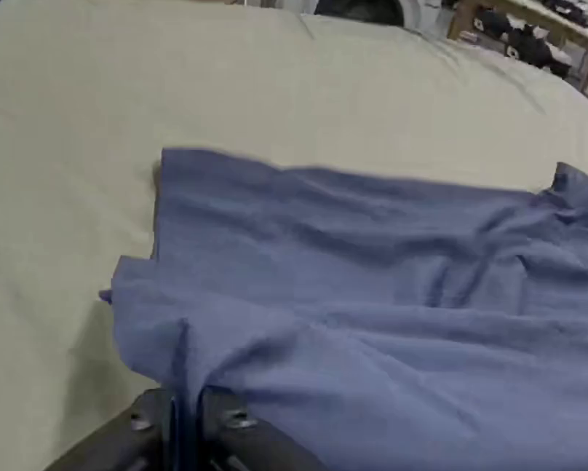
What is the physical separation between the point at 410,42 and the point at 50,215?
93.2 cm

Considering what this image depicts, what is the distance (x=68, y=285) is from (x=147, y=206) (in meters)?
0.10

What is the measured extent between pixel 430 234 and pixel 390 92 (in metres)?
0.38

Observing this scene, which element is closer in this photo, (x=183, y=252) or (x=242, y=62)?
(x=183, y=252)

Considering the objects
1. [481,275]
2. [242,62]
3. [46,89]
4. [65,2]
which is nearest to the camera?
[481,275]

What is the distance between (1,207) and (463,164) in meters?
0.50

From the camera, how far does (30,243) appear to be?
0.817ft

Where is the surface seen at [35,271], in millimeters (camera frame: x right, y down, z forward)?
(-168, 27, 235)

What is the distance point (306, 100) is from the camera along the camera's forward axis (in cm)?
52.4

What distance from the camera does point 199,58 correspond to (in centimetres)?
56.3

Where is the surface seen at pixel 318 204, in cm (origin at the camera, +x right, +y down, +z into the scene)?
(2.0, -2.5, 33.6)

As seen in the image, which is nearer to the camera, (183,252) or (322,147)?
(183,252)

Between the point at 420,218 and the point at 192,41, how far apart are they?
0.48m

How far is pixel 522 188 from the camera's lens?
1.624 feet

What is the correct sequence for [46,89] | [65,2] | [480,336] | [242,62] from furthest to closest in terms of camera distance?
1. [65,2]
2. [242,62]
3. [46,89]
4. [480,336]

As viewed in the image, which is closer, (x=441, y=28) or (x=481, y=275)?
(x=481, y=275)

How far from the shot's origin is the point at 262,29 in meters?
0.76

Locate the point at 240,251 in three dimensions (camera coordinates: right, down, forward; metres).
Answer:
(-0.036, 0.011, 0.283)

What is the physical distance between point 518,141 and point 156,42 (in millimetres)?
601

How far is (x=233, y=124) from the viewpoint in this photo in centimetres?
43.3

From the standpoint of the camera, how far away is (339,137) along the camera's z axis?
46.6 centimetres

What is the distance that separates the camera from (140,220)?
29.5cm

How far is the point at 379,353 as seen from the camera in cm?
20.2
